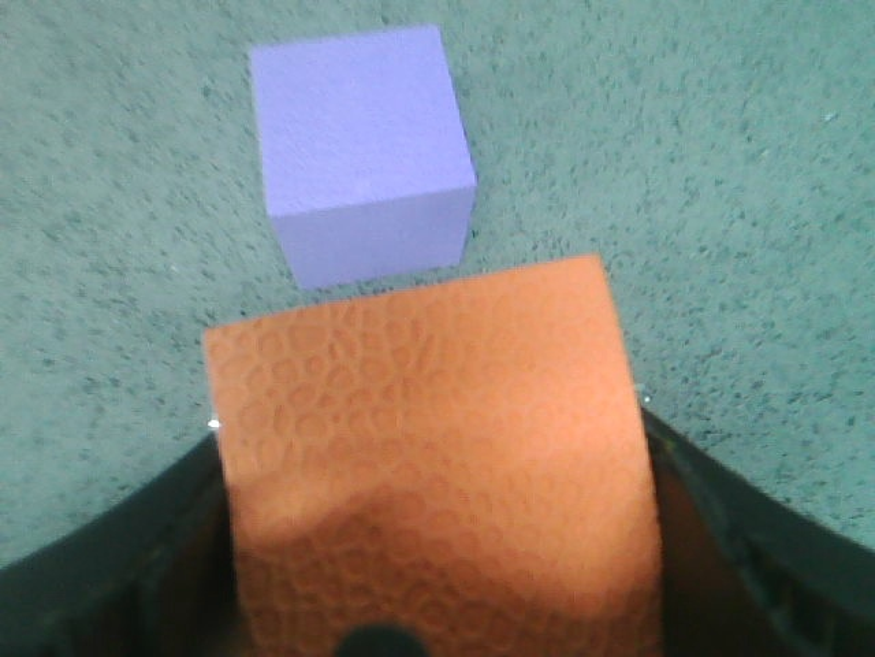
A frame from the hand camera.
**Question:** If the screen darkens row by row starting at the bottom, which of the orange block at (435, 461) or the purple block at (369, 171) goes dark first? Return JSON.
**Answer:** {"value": "the orange block"}

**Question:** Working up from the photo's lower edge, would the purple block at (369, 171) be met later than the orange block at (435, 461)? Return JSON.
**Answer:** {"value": "yes"}

